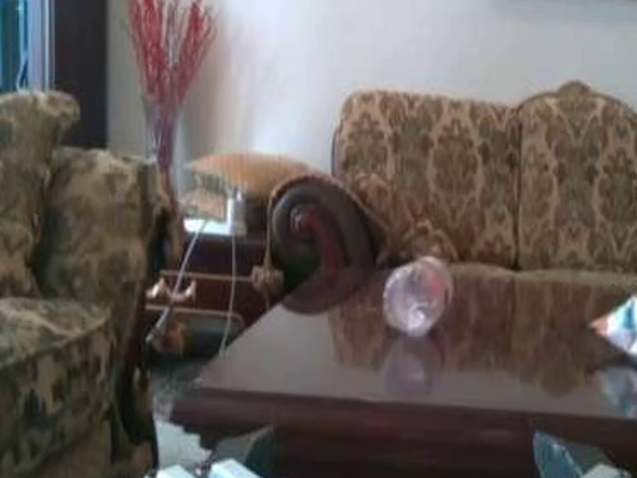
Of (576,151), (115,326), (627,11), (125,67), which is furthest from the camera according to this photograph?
(125,67)

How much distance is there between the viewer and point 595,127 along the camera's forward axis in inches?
83.63

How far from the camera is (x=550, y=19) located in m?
2.40

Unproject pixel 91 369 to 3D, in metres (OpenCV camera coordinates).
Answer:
(-0.392, 0.171, 1.004)

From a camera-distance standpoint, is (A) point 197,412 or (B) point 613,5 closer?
(A) point 197,412

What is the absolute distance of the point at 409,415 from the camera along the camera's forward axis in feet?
1.42

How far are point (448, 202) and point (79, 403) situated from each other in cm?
152.5

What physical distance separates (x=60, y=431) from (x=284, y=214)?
879 mm

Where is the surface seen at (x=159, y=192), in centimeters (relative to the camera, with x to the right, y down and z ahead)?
(-34.2, -7.6, 125.5)

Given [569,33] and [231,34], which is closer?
[569,33]

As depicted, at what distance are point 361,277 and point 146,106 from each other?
1.71 meters

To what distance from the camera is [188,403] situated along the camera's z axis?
45.4 cm

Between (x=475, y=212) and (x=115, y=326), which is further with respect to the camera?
(x=475, y=212)

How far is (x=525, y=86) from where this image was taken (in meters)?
2.42

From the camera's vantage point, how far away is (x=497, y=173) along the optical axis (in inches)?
84.79

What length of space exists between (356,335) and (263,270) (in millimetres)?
1109

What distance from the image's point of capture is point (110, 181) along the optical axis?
1238 millimetres

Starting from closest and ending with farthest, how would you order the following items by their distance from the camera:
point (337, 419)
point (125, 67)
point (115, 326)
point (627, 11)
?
point (337, 419), point (115, 326), point (627, 11), point (125, 67)

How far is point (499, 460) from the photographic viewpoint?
1.380 ft

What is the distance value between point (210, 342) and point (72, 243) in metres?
0.73

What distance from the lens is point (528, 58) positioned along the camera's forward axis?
2.42 metres

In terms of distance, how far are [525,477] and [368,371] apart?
6.05 inches

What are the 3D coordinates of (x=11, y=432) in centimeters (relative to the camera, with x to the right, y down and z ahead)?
(-42.5, 20.3, 81.2)
